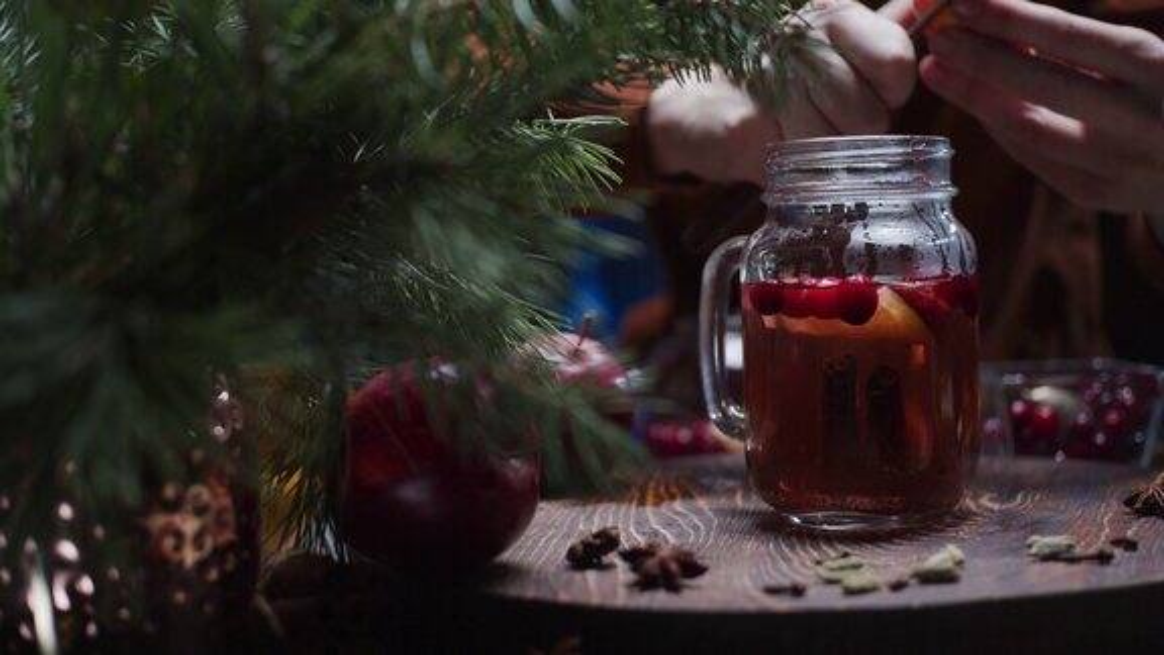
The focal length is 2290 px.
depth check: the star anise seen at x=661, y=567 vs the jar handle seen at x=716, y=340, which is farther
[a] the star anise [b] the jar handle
[b] the jar handle
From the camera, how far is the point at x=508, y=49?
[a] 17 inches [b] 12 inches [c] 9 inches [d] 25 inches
[d] 25 inches
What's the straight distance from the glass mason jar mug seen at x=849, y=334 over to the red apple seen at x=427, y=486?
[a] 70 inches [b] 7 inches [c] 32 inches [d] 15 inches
[b] 7 inches
